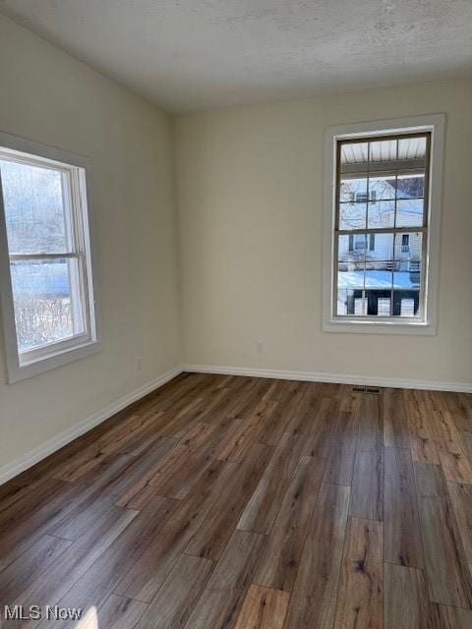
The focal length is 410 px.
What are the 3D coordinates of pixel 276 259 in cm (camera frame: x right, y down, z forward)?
(43, -58, 435)

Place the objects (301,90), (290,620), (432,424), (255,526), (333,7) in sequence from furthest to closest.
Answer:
(301,90) > (432,424) > (333,7) > (255,526) > (290,620)

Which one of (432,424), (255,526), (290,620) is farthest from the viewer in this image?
(432,424)

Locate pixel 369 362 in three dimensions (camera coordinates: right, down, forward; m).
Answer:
(1.37, 0.49, 4.21)

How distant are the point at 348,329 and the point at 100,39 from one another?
323 cm

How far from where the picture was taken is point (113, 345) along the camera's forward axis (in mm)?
3588

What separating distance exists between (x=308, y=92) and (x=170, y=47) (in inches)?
59.7

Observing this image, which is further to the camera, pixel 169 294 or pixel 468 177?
pixel 169 294

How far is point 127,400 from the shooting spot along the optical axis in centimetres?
378

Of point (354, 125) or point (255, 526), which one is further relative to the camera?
point (354, 125)

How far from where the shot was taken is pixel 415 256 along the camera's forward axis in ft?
13.2

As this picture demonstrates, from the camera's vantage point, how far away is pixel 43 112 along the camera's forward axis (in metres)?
2.79

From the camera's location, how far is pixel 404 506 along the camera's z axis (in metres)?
2.21

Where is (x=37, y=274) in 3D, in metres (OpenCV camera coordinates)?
(-1.38, -0.28, 2.86)

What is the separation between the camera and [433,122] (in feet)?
12.2

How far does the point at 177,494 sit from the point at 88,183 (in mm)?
2382

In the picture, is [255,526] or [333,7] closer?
[255,526]

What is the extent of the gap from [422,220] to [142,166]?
108 inches

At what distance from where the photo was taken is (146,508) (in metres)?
2.23

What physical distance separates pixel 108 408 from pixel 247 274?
6.48ft

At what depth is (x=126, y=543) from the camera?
1.97 metres

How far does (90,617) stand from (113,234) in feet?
9.03

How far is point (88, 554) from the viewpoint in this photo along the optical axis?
190cm
